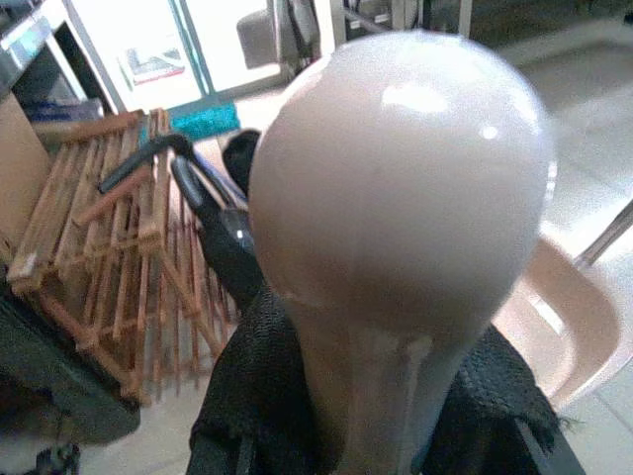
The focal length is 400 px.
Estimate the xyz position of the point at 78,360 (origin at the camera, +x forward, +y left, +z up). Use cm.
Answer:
(72.6, 42.9, -22.1)

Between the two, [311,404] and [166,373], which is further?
[166,373]

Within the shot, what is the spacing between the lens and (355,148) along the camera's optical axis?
51mm

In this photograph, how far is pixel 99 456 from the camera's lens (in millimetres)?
845

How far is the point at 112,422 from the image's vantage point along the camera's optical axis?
83.3 cm

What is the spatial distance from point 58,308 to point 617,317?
2.622 ft

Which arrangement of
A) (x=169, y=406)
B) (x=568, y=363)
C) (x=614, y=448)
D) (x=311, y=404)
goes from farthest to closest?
(x=169, y=406)
(x=614, y=448)
(x=568, y=363)
(x=311, y=404)

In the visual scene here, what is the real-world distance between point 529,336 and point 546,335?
0.020 meters

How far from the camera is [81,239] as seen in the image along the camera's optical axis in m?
0.666

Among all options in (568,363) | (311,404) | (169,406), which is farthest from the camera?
(169,406)

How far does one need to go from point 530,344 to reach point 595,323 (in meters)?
0.080

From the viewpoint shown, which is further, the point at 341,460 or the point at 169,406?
the point at 169,406

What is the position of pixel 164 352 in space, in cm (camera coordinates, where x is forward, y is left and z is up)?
(97.3, 36.8, -27.6)

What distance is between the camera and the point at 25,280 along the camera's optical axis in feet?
2.004

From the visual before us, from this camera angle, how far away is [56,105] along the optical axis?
1.128 m

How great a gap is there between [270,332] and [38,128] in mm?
1238

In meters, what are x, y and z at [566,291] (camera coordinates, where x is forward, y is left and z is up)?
(0.515, -0.316, -0.069)

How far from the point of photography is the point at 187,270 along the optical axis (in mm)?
825

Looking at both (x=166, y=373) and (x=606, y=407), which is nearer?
(x=606, y=407)

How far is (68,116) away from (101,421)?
2.599 ft

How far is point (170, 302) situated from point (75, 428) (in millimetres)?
387

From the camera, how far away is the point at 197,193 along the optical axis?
0.859 metres

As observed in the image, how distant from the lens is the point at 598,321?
0.474 metres
